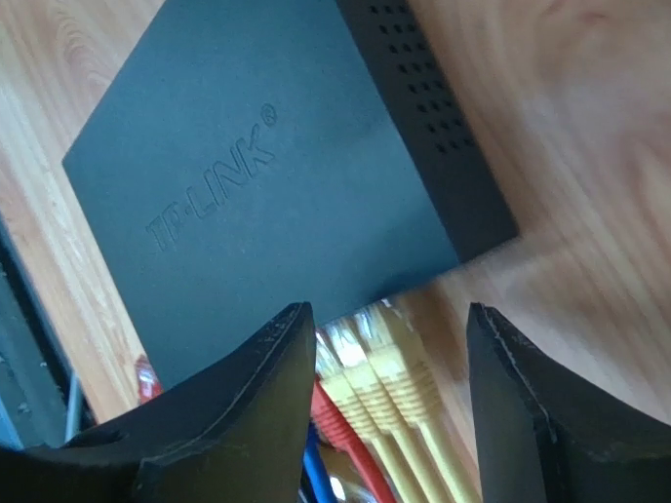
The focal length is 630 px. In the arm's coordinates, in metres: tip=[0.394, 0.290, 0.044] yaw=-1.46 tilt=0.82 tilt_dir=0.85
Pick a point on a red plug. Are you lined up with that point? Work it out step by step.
Red plug: at (333, 415)
Spot straight below the gripper: (446, 287)
Offset right in the picture ≈ -0.030 m
Offset up in the picture ≈ -0.044 m
Picture right, in the arm's axes = (cos(yaw), sin(yaw)) = (cos(-1.46), sin(-1.46)) = (0.111, -0.994)
Picture up, in the arm's axes = (-sin(yaw), cos(yaw)) = (0.994, 0.111)
Move = offset right × picture right + offset up × picture up = -0.030 × (0.111, -0.994) + (-0.044) × (0.994, 0.111) = (-0.047, 0.025) m
New position = tip + move = (0.394, 0.290) + (-0.047, 0.025) = (0.347, 0.315) m
Length of the move = √((-0.047)² + 0.025²) = 0.053 m
Lined up (within 0.02 m)? 0.053 ≥ 0.02, so no
